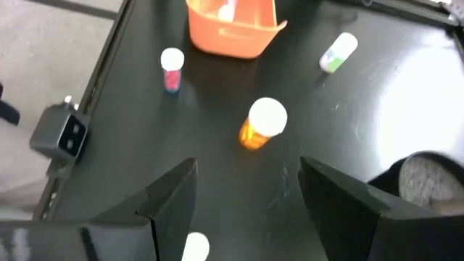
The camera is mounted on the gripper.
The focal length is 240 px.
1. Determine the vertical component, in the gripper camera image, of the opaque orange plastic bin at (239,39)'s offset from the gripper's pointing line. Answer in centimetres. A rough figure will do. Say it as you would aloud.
six centimetres up
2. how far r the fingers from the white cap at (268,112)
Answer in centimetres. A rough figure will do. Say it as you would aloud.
seventeen centimetres
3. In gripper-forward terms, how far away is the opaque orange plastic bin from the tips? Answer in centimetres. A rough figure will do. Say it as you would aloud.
twenty-six centimetres
